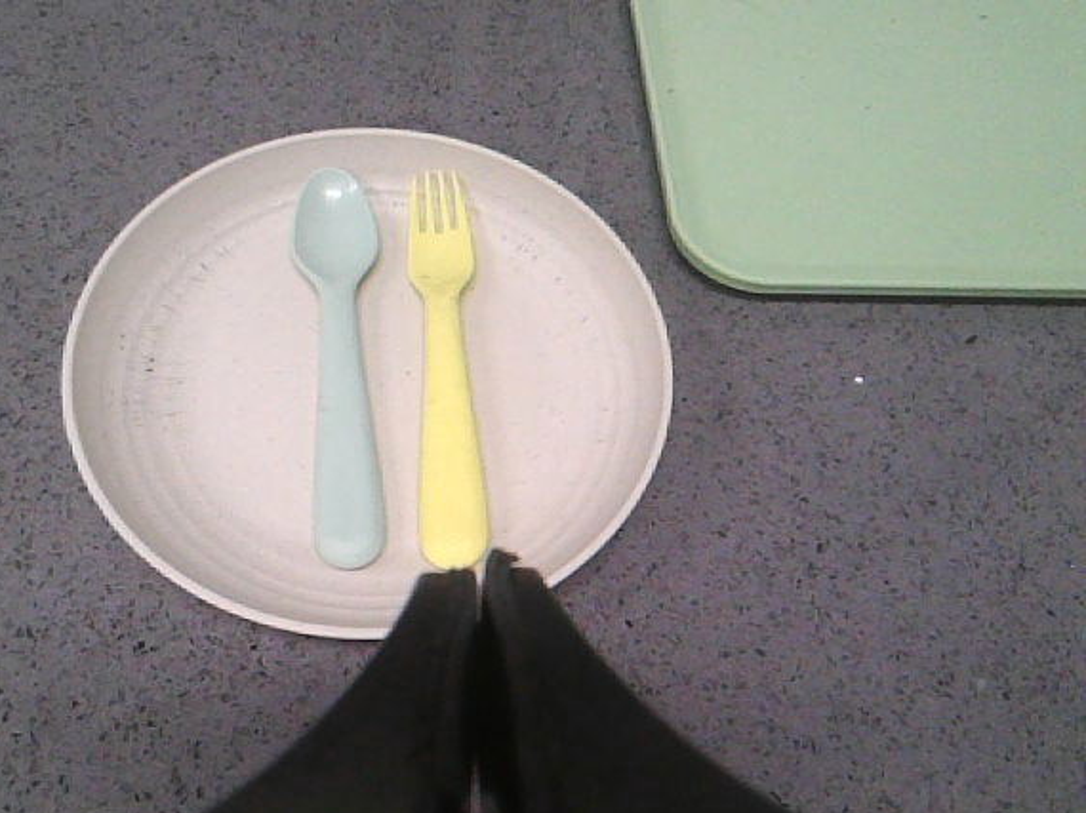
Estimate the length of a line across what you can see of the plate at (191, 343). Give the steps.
Physical size ≈ 19.8 cm
Edge pixels: (78, 464), (650, 290)
Size in pixels = √((650 - 78)² + (464 - 290)²) = 598 px
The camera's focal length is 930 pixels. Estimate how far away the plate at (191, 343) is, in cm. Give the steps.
Depth = focal length × physical size / size in pixels = 930 × 19.8 / 598 = 30.8 cm
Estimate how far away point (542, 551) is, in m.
0.303
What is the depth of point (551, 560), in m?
0.296
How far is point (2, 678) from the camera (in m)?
0.274
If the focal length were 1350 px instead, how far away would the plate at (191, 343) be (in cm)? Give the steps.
Depth = focal length × physical size / size in pixels = 1350 × 19.8 / 598 = 44.7 cm
